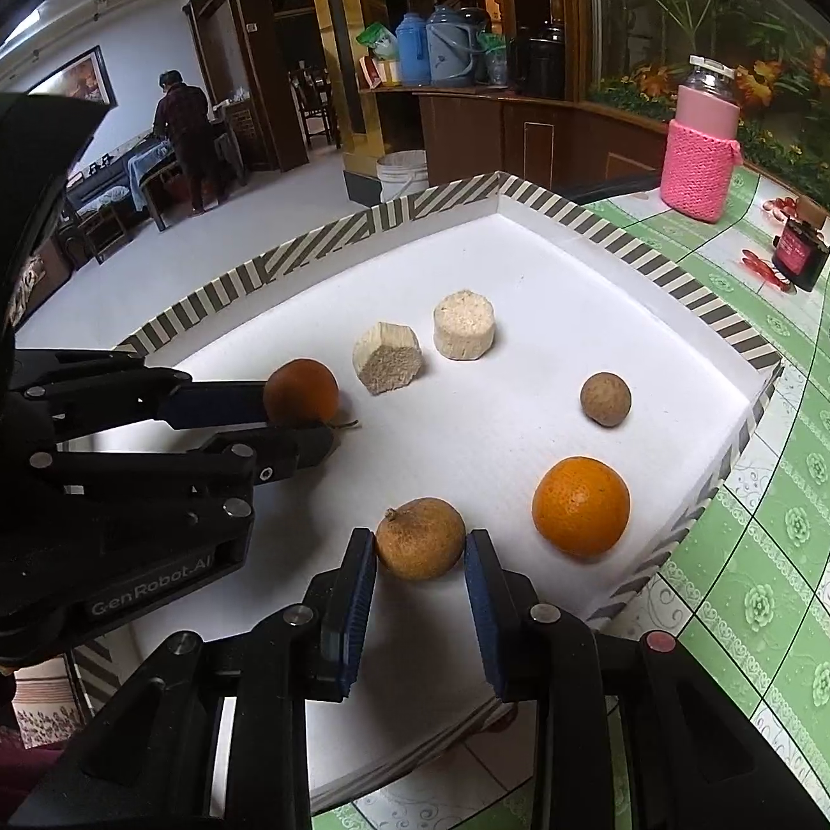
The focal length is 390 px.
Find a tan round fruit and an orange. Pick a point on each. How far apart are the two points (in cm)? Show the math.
Tan round fruit: pixel (419, 537), depth ~ 11.1 cm
Orange: pixel (582, 500), depth ~ 11.3 cm
Offset in the image plane ~ 5.1 cm
Depth offset = 11.3 - 11.1 = 0.2 cm
Straight-line distance = sqrt(offset in the image plane**2 + depth offset**2) = sqrt(5.1**2 + 0.2**2) = 5.1 cm
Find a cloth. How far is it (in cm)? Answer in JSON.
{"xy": [699, 163], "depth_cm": 23.3}
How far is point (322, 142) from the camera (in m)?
3.158
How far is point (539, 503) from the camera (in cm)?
12.5
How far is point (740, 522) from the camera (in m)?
0.129
